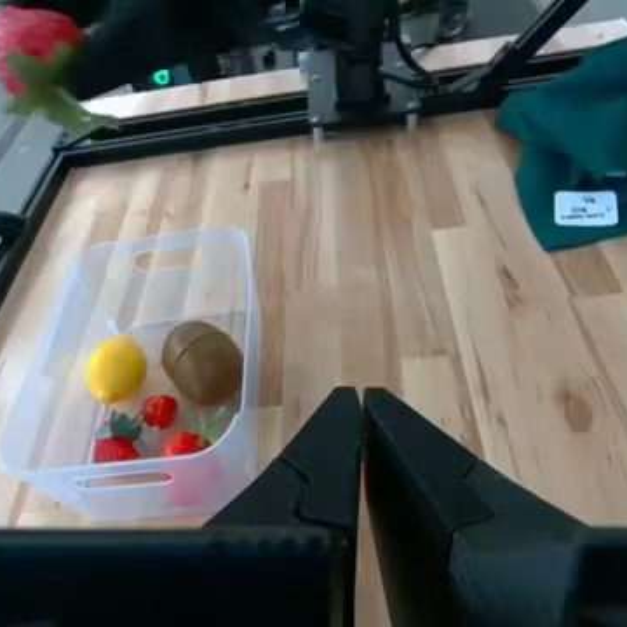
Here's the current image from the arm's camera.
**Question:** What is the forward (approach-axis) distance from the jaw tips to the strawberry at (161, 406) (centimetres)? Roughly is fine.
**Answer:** It's 27 cm.

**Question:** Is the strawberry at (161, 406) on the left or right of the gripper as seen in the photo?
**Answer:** left

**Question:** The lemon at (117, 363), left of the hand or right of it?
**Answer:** Left, that's it.

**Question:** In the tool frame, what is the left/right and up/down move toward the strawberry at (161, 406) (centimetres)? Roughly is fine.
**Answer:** The sideways and vertical offset from the gripper's axis to the strawberry at (161, 406) is 13 cm left and 15 cm down.

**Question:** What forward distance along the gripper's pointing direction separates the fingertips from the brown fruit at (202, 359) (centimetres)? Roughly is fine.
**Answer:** Looks like 27 cm.

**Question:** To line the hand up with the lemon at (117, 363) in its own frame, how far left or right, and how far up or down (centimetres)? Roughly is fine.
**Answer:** The in-plane displacement from the gripper axis to the lemon at (117, 363) amounts to 16 cm left and 12 cm down.

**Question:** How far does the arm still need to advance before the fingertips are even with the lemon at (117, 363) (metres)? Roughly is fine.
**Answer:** Approx. 0.29 m.

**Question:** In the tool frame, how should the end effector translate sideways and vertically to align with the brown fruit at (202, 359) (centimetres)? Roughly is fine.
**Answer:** To line the gripper up with the brown fruit at (202, 359) in its own frame, it should move 9 cm left and 11 cm down.

